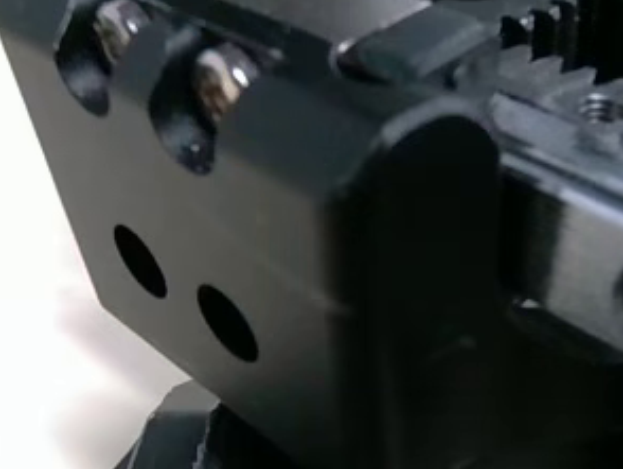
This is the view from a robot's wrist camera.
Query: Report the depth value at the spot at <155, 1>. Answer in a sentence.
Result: The spot at <155, 1> appears at a camera distance of 6.4 centimeters.
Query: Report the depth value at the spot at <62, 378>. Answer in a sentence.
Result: The spot at <62, 378> appears at a camera distance of 12.7 centimeters.
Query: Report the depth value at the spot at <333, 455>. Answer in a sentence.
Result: The spot at <333, 455> appears at a camera distance of 6.1 centimeters.
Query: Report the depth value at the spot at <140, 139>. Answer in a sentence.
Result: The spot at <140, 139> appears at a camera distance of 6.2 centimeters.
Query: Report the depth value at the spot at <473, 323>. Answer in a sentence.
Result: The spot at <473, 323> appears at a camera distance of 5.6 centimeters.
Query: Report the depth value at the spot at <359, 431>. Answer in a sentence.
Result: The spot at <359, 431> appears at a camera distance of 5.8 centimeters.
